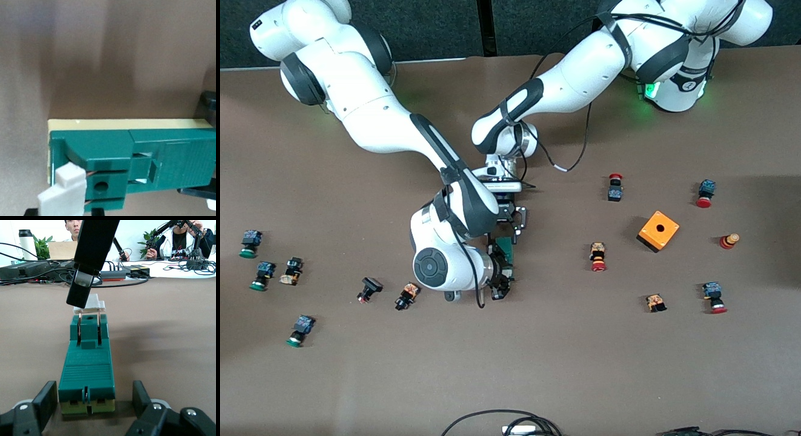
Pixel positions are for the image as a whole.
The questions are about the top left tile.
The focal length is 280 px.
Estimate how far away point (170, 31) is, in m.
0.175
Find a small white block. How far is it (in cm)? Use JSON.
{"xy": [60, 200], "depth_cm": 14.6}
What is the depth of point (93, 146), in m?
0.162
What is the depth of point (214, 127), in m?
0.220
